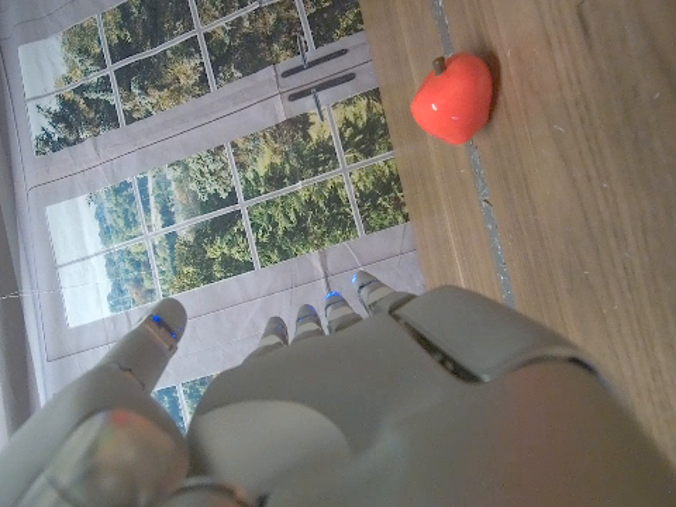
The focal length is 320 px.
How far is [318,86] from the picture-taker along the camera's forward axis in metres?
0.583

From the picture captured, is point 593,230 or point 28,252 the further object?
point 28,252

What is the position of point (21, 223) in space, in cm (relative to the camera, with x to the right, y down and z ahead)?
(-64.0, -5.7, 54.9)

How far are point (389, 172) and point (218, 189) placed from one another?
12.28 inches

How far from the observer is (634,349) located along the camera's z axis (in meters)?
0.198

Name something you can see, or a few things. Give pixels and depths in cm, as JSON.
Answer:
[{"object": "small red apple", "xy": [455, 96], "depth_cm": 25.8}]

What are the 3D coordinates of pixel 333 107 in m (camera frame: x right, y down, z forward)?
(-0.014, -0.242, 0.582)

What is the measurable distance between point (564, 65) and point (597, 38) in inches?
0.88

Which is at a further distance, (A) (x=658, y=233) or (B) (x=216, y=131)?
(B) (x=216, y=131)

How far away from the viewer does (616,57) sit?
0.172m

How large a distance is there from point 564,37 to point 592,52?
0.022 meters

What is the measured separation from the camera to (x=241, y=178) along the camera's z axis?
0.571 m

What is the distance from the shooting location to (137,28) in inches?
23.10

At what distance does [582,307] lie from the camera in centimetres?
22.9

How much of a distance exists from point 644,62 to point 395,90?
1.211ft

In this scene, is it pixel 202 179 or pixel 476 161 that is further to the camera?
pixel 202 179

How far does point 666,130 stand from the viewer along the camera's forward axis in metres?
0.159

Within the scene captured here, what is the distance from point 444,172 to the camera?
39.2 centimetres
